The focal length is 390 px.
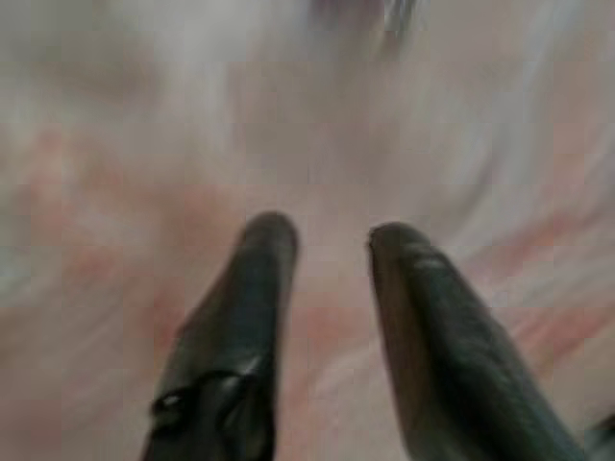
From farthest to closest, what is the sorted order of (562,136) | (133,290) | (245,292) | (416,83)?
(133,290) → (562,136) → (416,83) → (245,292)

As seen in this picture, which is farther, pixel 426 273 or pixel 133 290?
pixel 133 290

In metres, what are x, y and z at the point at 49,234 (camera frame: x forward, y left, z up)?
(0.181, 0.119, -0.004)

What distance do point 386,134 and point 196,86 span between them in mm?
81

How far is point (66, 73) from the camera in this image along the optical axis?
0.137 m

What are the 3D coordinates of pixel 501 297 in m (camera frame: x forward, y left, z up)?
(0.251, -0.131, -0.046)

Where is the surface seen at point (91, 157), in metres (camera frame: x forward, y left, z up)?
(0.159, 0.087, 0.029)

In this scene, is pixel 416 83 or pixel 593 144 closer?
pixel 416 83

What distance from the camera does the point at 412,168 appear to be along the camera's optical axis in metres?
0.179

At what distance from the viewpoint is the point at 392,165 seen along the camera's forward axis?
0.580ft

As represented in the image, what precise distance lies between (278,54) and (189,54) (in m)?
0.032

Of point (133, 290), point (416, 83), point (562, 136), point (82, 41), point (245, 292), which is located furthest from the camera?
point (133, 290)

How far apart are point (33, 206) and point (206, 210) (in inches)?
2.94

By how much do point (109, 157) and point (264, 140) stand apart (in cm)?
6.5

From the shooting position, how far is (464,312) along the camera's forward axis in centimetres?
6.1

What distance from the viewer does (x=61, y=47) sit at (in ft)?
0.433

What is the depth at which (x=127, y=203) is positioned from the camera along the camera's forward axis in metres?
0.174

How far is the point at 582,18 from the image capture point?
145mm

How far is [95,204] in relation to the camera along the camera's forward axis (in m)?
0.173

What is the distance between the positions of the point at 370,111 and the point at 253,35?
0.181 feet

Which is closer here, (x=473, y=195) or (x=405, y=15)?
(x=405, y=15)

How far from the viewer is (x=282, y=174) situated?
6.80 inches

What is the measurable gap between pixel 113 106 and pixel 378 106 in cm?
10.4
